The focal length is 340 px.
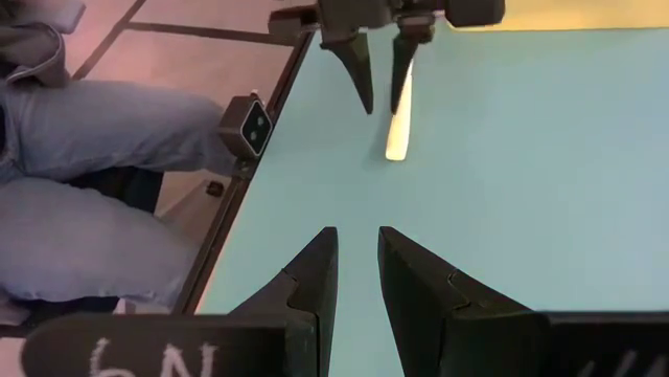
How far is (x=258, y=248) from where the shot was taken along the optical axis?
0.974 feet

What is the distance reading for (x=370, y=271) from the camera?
27.4cm

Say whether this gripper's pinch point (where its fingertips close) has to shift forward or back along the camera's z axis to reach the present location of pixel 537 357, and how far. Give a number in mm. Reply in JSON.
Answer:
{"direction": "back", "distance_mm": 70}

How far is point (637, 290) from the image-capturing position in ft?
0.788

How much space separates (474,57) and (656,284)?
25.8 cm

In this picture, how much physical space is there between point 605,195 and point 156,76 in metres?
1.868

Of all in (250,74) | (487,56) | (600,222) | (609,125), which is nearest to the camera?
(600,222)

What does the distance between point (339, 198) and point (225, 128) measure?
119 millimetres

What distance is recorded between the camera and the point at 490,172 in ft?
0.983

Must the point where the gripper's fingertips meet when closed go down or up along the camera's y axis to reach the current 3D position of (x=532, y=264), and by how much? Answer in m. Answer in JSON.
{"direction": "down", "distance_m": 0.039}

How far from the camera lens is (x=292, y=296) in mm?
63

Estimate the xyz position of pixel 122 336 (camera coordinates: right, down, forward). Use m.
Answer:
(-0.021, 0.015, 0.033)

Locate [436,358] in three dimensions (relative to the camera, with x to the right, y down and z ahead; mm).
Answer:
(21, 33, 66)

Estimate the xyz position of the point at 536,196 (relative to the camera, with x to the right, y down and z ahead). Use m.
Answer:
(0.173, 0.006, 0.283)

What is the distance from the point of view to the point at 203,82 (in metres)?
1.610

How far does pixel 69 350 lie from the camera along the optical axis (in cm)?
3.3

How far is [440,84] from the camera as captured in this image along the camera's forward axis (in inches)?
13.97

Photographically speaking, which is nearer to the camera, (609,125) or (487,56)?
(609,125)

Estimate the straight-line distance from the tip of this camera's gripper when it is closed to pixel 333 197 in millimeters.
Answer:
201

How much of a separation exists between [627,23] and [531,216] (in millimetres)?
256

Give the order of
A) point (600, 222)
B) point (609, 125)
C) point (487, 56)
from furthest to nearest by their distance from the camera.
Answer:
1. point (487, 56)
2. point (609, 125)
3. point (600, 222)

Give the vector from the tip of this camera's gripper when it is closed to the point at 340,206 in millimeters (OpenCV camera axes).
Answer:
(-2, -3, 196)

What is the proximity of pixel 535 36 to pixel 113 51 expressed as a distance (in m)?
2.111

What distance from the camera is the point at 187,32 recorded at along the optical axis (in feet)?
5.960

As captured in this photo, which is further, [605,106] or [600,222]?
[605,106]

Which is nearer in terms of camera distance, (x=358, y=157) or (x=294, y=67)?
(x=358, y=157)

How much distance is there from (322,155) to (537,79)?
231mm
